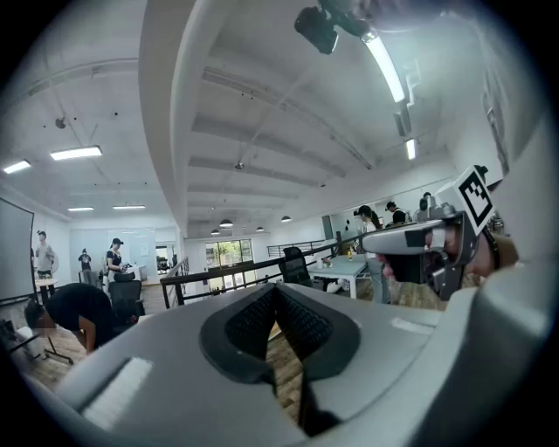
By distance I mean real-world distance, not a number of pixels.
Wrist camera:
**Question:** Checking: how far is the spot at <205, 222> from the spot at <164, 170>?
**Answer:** roughly 648cm

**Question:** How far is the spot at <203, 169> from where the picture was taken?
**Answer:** roughly 370cm

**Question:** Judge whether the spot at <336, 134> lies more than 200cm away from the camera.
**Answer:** yes

